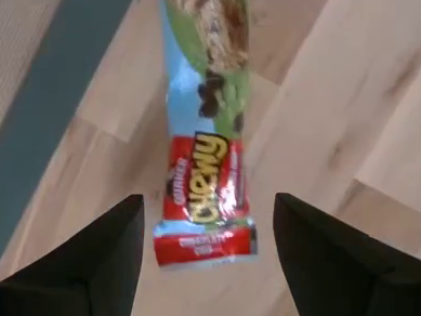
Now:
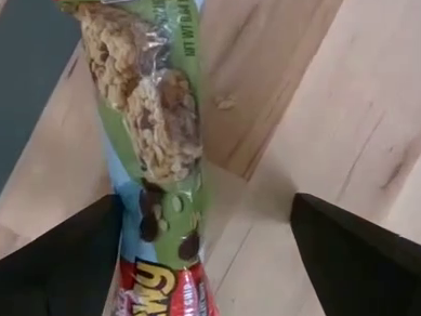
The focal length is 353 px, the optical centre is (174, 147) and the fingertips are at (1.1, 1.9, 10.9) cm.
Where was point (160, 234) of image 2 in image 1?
[219, 111]
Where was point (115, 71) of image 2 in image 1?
out of view
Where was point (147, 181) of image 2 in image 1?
[212, 71]
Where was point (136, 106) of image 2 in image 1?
[207, 15]
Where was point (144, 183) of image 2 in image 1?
[207, 74]
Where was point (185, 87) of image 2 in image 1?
[240, 5]
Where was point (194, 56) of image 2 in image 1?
out of view
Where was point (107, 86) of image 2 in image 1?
out of view
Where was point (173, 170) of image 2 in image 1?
[232, 64]
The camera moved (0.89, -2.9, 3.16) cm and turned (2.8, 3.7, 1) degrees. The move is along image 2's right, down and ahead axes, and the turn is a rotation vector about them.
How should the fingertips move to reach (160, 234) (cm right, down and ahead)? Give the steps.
Match in image 1: (219, 111)
Lens distortion: small
With the camera's turn undone = (219, 111) rotated by (-2.8, -3.7, -1) degrees = (195, 128)
Shift in y = 128 - 234 = -106 px
Pixels from centre = 128 - 147 = -19 px
Depth = (focal length * move down - pixels from centre * move ahead) / shift = (353 * (-2.9) - (-19) * 3.16) / (-106) = (-1023.7 - (-60.04)) / (-106) = -963.66 / (-106) = 9.1 cm
Right of the camera = (x - centre x) * depth / focal length = (160 - 174) * 9.1 / 353 = -0.4 cm
Down from the camera = (y - centre y) * depth / focal length = (234 - 147) * 9.1 / 353 = 2.2 cm
Offset = (right, down, depth) - fingertips = (-0.4, 2.2, 9.1) - (1.1, 1.9, 10.9) = (-1.5, 0.3, -1.8) cm
Is that point where the fingertips would close? yes
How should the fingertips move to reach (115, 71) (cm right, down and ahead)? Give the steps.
Match in image 1: out of view, so can't triangulate
Depth: about 9.1 cm
Right of the camera = (x - centre x) * depth / focal length = (115 - 174) * 9.1 / 353 = -1.5 cm
Down from the camera = (y - centre y) * depth / focal length = (71 - 147) * 9.1 / 353 = -2.0 cm
Offset = (right, down, depth) - fingertips = (-1.5, -2.0, 9.1) - (1.1, 1.9, 10.9) = (-2.6, -3.9, -1.8) cm
Is that point where the fingertips would close? no
